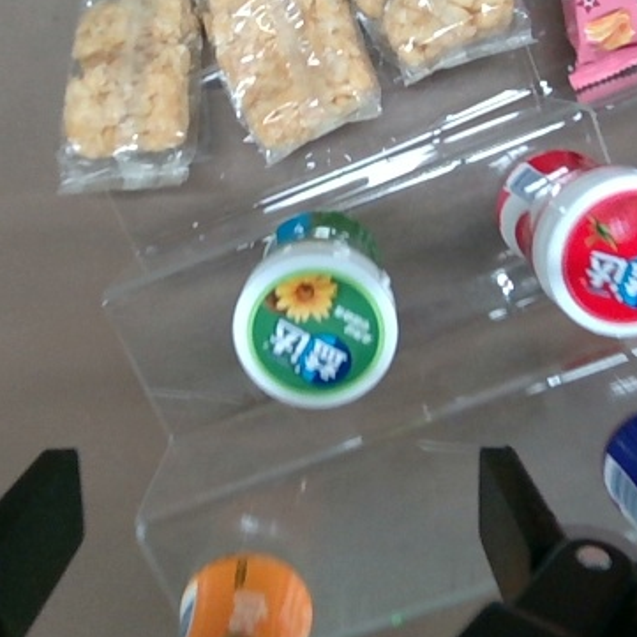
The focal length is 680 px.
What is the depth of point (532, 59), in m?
0.365
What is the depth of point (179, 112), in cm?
33.0
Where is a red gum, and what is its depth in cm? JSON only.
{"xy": [616, 246], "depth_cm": 21.8}
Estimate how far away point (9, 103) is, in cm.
38.3
